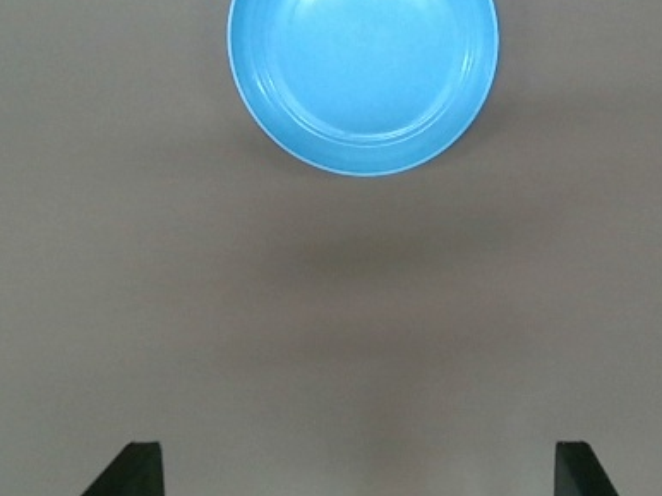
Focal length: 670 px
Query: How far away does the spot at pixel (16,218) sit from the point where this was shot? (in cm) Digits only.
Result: 57.7
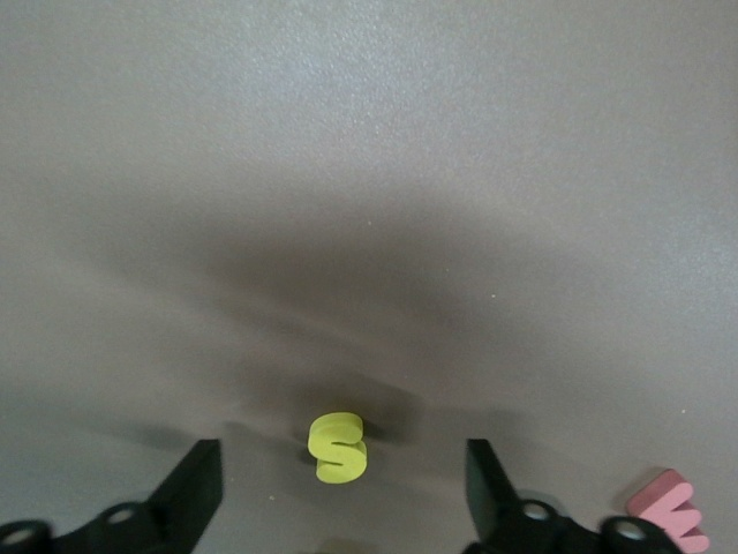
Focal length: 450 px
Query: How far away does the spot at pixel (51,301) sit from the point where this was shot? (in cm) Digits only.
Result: 14.7
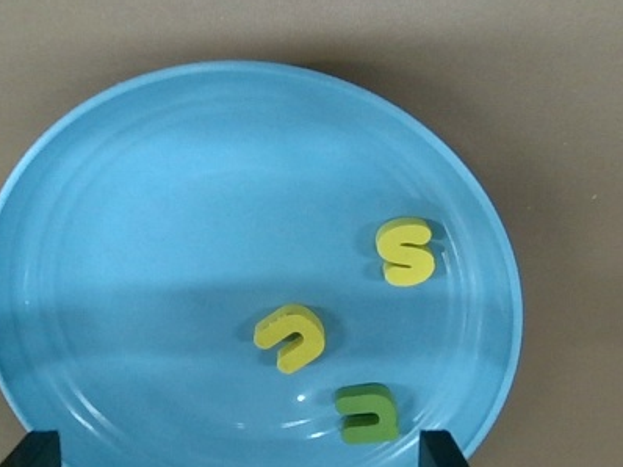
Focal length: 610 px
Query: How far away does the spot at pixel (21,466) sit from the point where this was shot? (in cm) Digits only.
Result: 12.8
